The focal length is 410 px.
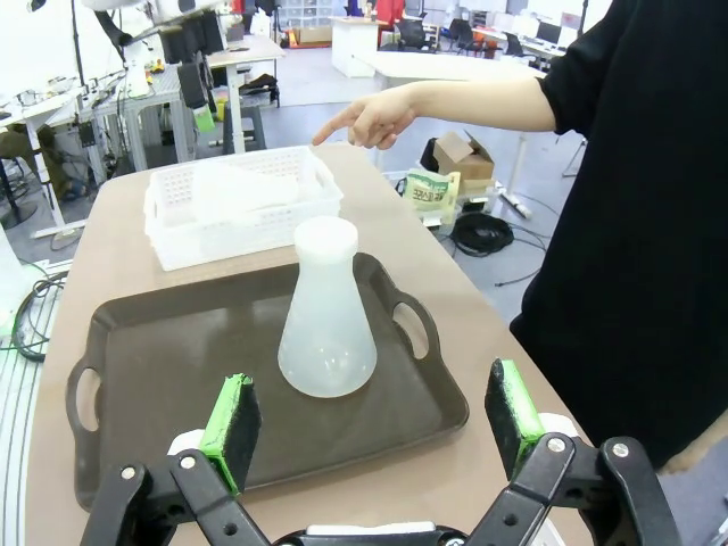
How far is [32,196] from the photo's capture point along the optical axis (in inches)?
95.51

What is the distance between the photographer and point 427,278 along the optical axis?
1.855 feet

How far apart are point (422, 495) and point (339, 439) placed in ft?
0.312

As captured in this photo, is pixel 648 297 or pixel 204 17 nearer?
pixel 648 297

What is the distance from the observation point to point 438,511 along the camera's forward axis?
12.84 inches

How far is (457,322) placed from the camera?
1.648 ft

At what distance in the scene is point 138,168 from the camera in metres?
2.110

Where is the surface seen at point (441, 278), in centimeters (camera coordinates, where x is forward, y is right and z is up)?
(56.7, 10.7, 0.8)

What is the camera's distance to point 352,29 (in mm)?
4986

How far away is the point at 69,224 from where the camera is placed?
2.063 metres

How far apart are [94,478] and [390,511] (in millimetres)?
285

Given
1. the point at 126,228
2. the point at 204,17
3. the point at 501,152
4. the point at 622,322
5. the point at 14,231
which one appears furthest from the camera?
the point at 501,152

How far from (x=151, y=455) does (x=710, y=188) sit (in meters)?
0.571

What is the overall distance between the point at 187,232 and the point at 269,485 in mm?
349

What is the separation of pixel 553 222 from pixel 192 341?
240.8 centimetres

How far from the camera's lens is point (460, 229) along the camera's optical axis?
2147 millimetres

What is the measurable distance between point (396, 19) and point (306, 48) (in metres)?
1.890

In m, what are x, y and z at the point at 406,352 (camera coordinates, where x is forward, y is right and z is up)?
(0.461, 0.047, -0.077)

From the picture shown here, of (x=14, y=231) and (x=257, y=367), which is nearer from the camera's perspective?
(x=257, y=367)

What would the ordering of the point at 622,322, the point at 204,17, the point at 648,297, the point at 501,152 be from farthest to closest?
1. the point at 501,152
2. the point at 204,17
3. the point at 622,322
4. the point at 648,297

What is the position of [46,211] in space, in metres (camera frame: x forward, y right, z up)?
(2.272, -2.248, 0.512)

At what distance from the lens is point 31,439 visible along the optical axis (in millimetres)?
328

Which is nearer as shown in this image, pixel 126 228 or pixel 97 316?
pixel 97 316
